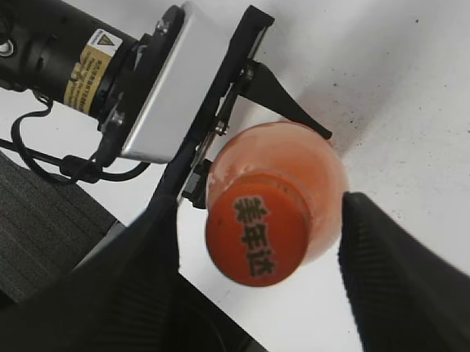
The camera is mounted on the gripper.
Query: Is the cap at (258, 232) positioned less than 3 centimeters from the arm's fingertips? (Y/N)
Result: Y
